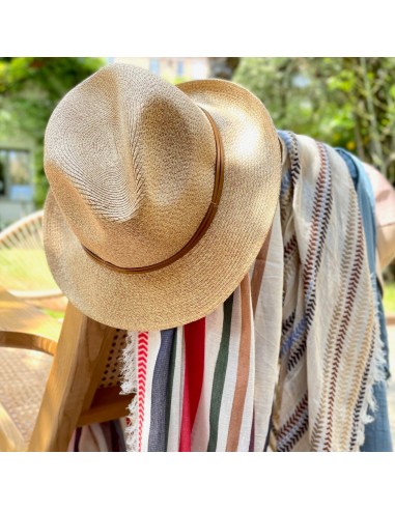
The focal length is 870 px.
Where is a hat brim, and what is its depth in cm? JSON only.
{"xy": [212, 250], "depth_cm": 97.4}
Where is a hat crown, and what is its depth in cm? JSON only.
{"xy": [130, 166], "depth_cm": 93.0}
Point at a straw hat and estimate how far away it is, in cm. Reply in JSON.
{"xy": [156, 195], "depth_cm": 92.3}
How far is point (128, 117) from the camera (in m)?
0.93
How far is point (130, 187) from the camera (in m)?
0.94
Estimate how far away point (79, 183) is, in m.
0.95
